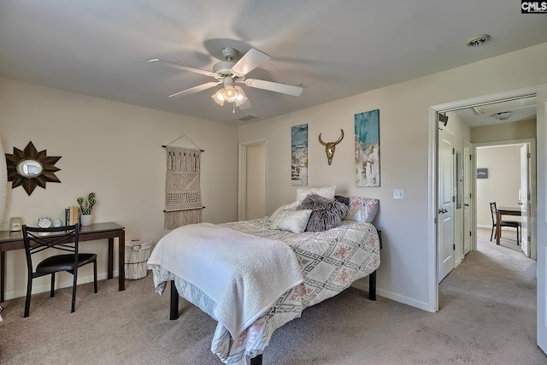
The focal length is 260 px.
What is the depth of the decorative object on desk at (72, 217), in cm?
318.8
